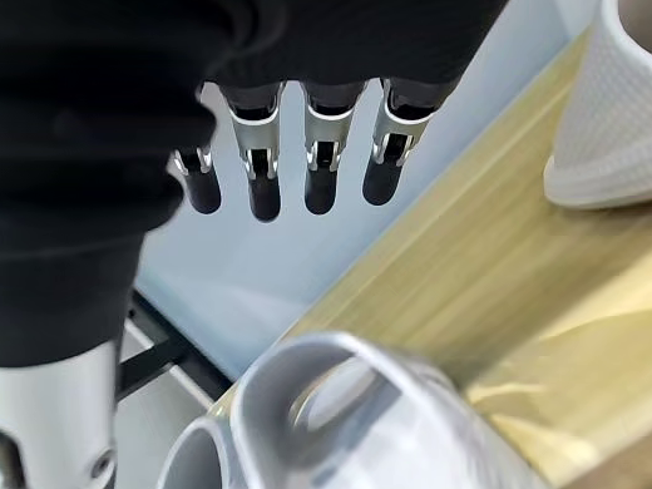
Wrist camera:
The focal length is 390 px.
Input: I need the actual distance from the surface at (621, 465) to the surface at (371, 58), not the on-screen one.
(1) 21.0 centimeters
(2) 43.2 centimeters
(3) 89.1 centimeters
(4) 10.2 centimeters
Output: 1
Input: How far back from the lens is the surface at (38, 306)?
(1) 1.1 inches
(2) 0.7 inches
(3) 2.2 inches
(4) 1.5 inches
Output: 3
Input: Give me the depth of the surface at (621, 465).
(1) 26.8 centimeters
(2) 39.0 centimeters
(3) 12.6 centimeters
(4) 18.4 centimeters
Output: 4
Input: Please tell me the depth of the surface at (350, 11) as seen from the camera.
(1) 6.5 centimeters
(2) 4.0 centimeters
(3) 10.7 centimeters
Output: 1
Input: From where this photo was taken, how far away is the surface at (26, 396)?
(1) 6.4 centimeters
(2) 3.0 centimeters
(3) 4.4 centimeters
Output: 1
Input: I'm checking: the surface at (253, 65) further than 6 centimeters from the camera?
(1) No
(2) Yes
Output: 2
